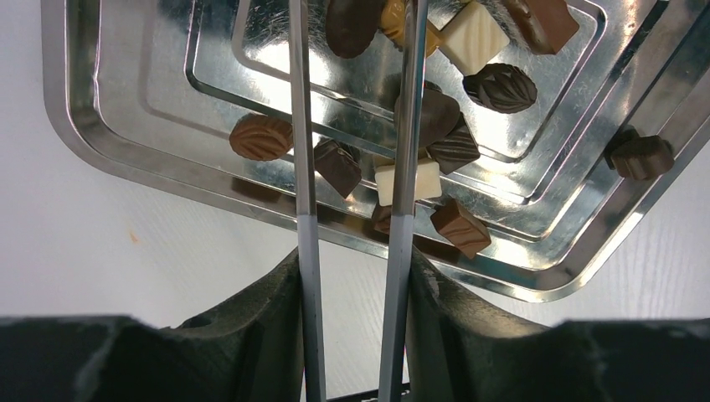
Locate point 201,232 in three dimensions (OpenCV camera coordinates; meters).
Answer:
(-0.107, 0.020, 0.242)

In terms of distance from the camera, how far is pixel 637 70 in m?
0.195

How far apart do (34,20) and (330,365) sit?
29.5 centimetres

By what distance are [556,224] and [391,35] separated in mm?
164

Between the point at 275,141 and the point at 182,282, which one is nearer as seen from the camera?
the point at 275,141

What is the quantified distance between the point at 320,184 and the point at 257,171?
1.54 inches

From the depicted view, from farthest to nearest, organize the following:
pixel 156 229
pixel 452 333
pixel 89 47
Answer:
1. pixel 156 229
2. pixel 89 47
3. pixel 452 333

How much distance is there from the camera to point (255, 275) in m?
0.259

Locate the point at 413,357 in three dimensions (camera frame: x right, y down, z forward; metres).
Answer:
(0.016, 0.047, 0.110)

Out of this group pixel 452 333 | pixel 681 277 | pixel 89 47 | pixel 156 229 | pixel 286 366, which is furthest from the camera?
pixel 681 277

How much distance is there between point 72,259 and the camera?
251 mm

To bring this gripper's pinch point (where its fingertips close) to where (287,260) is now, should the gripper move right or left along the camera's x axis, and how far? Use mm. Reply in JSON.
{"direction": "left", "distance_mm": 22}

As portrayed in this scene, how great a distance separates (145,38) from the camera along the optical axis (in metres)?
0.186

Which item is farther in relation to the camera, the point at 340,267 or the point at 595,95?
the point at 340,267

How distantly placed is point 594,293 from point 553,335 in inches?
11.12

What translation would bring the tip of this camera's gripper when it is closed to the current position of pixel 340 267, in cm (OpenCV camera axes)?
(-1.2, 2.7, 10.7)

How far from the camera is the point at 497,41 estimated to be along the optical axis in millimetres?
173

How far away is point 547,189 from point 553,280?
70mm

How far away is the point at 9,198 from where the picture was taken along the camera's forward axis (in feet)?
0.750

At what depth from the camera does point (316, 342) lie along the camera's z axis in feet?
0.364

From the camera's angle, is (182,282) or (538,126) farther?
(182,282)

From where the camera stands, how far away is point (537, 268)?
25.6 cm

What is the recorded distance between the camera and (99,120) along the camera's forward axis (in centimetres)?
20.5

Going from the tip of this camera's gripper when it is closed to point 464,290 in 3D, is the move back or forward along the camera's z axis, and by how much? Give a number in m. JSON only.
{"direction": "back", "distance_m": 0.055}

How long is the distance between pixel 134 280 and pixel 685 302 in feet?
1.349

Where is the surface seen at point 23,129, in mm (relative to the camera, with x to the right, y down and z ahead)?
(-196, -42, 208)

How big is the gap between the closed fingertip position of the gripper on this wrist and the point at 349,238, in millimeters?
83
